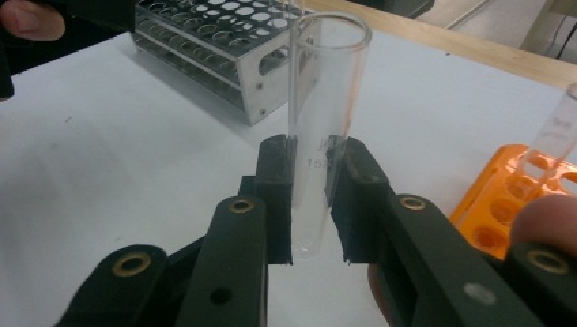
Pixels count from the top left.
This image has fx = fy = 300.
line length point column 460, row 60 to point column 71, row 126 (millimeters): 440
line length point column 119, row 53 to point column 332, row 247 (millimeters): 394
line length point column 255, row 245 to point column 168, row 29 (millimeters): 328
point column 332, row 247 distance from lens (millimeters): 206
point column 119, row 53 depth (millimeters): 407
